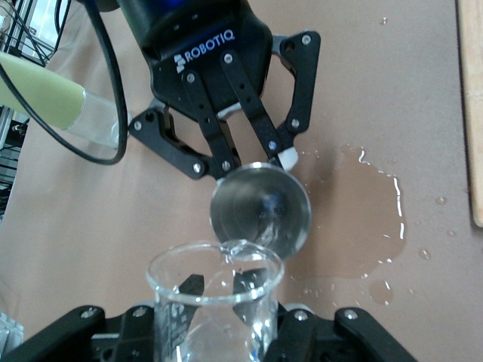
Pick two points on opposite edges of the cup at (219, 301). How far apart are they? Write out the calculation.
Actual span: about 4.6 cm
Endpoints: (155, 301), (277, 301)
Span in pixels = 277 - 155 = 122 px
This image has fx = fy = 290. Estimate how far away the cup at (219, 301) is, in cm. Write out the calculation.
Distance = focal length * actual span / span in pixels = 290 * 4.6 / 122 = 10.9 cm
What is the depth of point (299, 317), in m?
0.108
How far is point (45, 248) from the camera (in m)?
0.544
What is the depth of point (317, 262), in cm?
25.8
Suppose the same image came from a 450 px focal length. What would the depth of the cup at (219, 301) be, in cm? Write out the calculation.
Distance = focal length * actual span / span in pixels = 450 * 4.6 / 122 = 17.0 cm
